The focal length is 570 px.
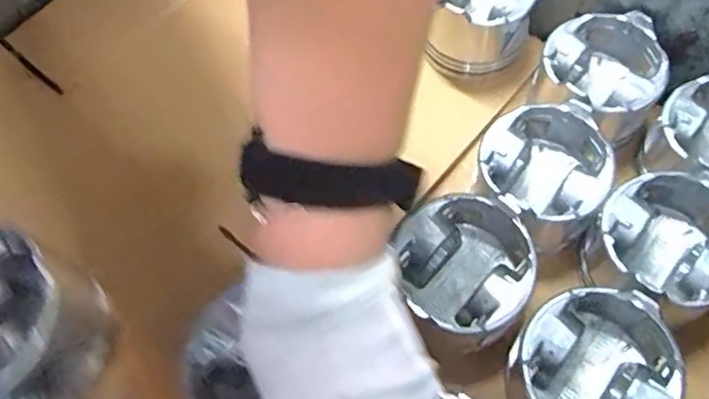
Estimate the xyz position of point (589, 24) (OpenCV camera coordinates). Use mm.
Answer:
(209, -155, 489)

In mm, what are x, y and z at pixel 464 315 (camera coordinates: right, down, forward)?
(79, 82, 405)

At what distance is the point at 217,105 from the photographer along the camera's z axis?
71.4 centimetres

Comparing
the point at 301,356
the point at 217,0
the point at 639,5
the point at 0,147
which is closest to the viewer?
the point at 301,356

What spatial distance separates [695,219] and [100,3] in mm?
671

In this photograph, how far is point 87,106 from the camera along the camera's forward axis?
684mm

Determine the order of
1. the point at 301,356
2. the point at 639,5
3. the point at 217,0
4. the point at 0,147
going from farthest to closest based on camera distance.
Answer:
the point at 217,0, the point at 0,147, the point at 639,5, the point at 301,356

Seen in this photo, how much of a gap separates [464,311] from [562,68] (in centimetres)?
22.3

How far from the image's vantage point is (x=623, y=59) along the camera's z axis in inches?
19.76

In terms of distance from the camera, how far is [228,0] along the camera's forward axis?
0.709 meters

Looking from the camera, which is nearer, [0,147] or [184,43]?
[0,147]

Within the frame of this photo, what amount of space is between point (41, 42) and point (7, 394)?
502 mm

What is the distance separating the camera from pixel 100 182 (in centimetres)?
67.4

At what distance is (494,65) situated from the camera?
0.558 meters

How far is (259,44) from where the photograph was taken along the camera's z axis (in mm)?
250

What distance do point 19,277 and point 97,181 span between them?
34.5 cm

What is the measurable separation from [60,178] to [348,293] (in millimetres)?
516

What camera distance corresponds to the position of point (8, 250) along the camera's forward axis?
1.144 ft

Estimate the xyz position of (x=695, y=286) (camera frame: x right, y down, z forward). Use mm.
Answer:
(240, 61, 388)

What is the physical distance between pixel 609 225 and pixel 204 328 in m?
0.280

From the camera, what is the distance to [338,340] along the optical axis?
0.876ft

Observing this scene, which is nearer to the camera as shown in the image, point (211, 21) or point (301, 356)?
point (301, 356)

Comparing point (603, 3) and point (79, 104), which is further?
point (79, 104)
